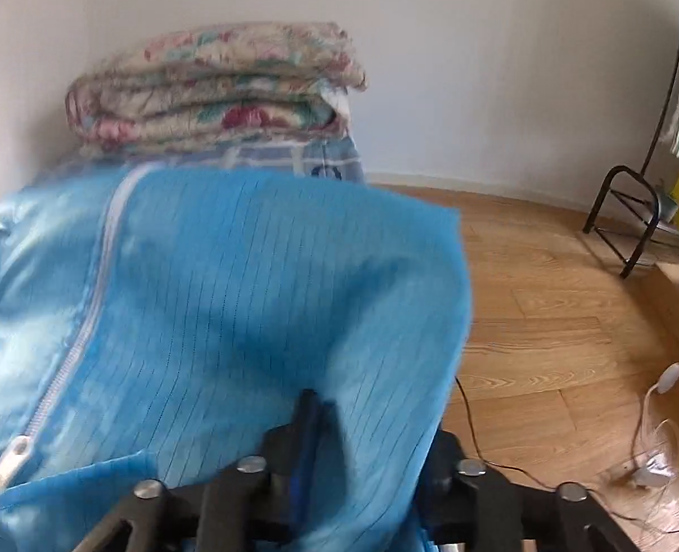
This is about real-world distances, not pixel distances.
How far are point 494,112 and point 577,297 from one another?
0.835 meters

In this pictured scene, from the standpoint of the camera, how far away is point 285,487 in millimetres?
68

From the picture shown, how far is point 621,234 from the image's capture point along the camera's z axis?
4.433 ft

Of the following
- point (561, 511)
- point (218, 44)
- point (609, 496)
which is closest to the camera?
point (561, 511)

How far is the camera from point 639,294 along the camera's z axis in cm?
99.3

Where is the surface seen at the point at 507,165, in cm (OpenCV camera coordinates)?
(75.8, -52.3, 140.1)

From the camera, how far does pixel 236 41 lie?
631 millimetres

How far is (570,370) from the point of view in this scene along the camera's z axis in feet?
2.324

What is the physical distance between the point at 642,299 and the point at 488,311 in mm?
788

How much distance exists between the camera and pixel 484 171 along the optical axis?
1420mm

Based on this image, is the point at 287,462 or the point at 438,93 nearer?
the point at 287,462

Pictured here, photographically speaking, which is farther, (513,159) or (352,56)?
(513,159)

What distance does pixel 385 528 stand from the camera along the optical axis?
65mm

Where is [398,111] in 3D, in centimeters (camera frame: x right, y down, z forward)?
(22.3, -65.6, 124.6)

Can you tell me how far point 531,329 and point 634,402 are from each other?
0.376 m

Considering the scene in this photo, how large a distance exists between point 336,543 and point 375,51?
1.372 meters

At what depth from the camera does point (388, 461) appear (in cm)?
7.7

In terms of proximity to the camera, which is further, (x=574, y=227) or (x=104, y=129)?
(x=574, y=227)

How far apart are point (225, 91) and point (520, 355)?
954 millimetres

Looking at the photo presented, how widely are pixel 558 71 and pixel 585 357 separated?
1.239 metres

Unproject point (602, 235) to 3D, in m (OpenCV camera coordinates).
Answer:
(1.183, -0.217, 1.230)

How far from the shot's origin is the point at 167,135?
2.373 ft

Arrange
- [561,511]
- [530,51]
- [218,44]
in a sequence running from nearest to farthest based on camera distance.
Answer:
[561,511]
[218,44]
[530,51]
